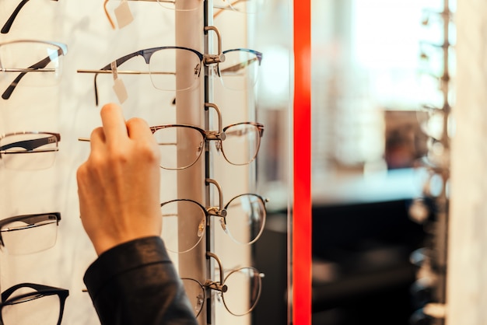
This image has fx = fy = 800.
depth to the paper tag seen at (118, 84) = 72.0 cm
the paper tag seen at (118, 84) major axis length = 3.8 cm
